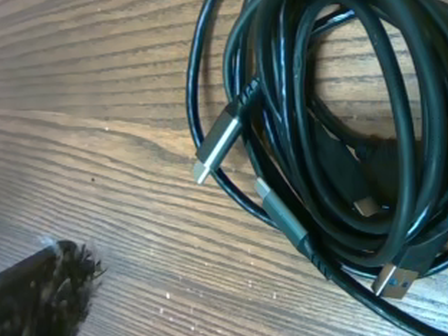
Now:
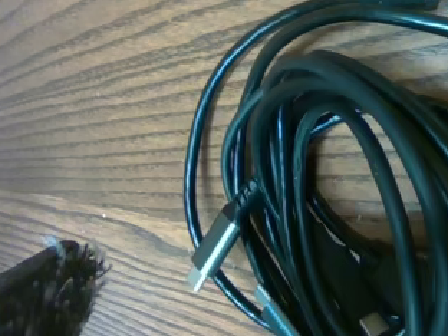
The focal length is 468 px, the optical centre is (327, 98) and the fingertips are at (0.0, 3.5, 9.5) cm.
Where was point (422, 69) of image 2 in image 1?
out of view
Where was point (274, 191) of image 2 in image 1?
[275, 89]
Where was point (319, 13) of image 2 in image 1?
out of view
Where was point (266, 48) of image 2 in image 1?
out of view
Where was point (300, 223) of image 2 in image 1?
[299, 118]
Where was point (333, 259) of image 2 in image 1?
[330, 151]
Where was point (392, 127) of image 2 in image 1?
[398, 5]
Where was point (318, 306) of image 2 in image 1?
[315, 190]
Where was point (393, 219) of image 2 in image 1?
[393, 95]
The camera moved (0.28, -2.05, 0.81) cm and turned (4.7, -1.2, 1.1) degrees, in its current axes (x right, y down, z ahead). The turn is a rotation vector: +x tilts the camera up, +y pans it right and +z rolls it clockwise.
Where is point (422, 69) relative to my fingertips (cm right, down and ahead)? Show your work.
In image 1: out of view, so can't triangulate
Depth by eye ~ 14.8 cm
Right of the camera = (x - centre x) * depth / focal length = (422 - 327) * 14.8 / 468 = 3.0 cm
Down from the camera = (y - centre y) * depth / focal length = (69 - 98) * 14.8 / 468 = -0.9 cm
Offset = (right, down, depth) - fingertips = (3.0, -0.9, 14.8) - (0.0, 3.5, 9.5) = (3.0, -4.4, 5.3) cm
Between the fingers? no
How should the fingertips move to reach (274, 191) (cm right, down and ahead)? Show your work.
In image 1: (275, 89)
Lens distortion: small
Corrected for the turn = (275, 89) rotated by (-4.7, 1.2, -1.1) degrees = (285, 128)
Disparity in y = 128 - 191 = -63 px
Pixels from centre = 128 - 98 = 30 px
Depth = (focal length * move down - pixels from centre * move ahead) / disparity = (468 * (-2.05) - 30 * 0.81) / (-63) = (-959.4 - 24.3) / (-63) = -983.7 / (-63) = 15.6 cm
Right of the camera = (x - centre x) * depth / focal length = (274 - 327) * 15.6 / 468 = -1.8 cm
Down from the camera = (y - centre y) * depth / focal length = (191 - 98) * 15.6 / 468 = 3.1 cm
Offset = (right, down, depth) - fingertips = (-1.8, 3.1, 15.6) - (0.0, 3.5, 9.5) = (-1.8, -0.4, 6.1) cm
Between the fingers? no
